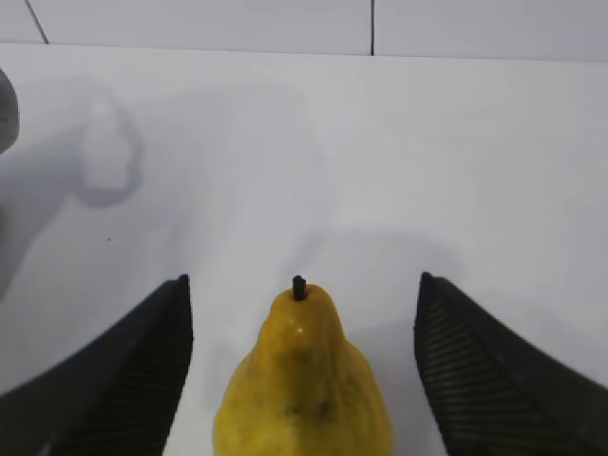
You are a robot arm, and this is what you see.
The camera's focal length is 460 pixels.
The camera sees pixel (589,190) at a depth of 0.305 metres.
The range from the camera to the pear seen at (304,389) is 0.149 metres.
The camera is separated from pixel (287,333) by 0.146 metres.
In the comparison between pixel (46,158) and pixel (65,54), the closer to the camera is pixel (46,158).
